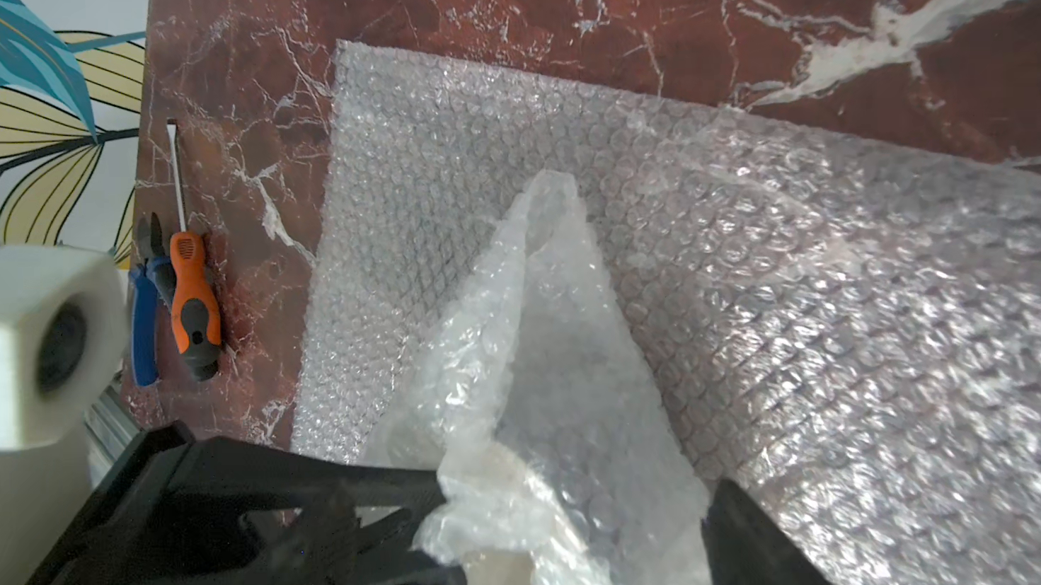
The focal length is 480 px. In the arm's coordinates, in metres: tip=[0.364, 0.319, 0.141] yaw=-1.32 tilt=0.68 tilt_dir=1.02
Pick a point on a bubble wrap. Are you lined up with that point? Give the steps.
Bubble wrap: pixel (923, 334)
Going straight down, the gripper lands at: (674, 363)
Gap right in the image ≈ 0.083 m
Gap up in the image ≈ 0.020 m
Image right, in the arm's axes = (cos(yaw), sin(yaw)) = (cos(-1.32), sin(-1.32)) = (0.248, -0.969)
Image up, in the arm's axes = (-sin(yaw), cos(yaw)) = (0.969, 0.248)
Move = gap right · image right + gap up · image up = 0.083 · (0.248, -0.969) + 0.020 · (0.969, 0.248) = (0.040, -0.075) m
Target = tip + move = (0.364, 0.319) + (0.040, -0.075) = (0.404, 0.244) m
Distance to move = √(0.040² + (-0.075)²) = 0.085 m
Lined up (within 0.02 m)? 0.085 ≥ 0.02, so no
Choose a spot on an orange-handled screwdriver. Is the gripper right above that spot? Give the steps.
Orange-handled screwdriver: pixel (196, 322)
Going straight down, the gripper lands at: (674, 363)
Gap right in the image ≈ -0.359 m
Gap up in the image ≈ -0.013 m (as if seen from straight overhead; perspective puts the point's pixel above the landing spot)
Image right, in the arm's axes = (cos(yaw), sin(yaw)) = (cos(-1.32), sin(-1.32)) = (0.248, -0.969)
Image up, in the arm's axes = (-sin(yaw), cos(yaw)) = (0.969, 0.248)
Move = gap right · image right + gap up · image up = -0.359 · (0.248, -0.969) + (-0.013) · (0.969, 0.248) = (-0.102, 0.345) m
Target = tip + move = (0.364, 0.319) + (-0.102, 0.345) = (0.262, 0.664) m
Distance to move = √((-0.102)² + 0.345²) = 0.360 m
Lined up (within 0.02 m)? 0.360 ≥ 0.02, so no
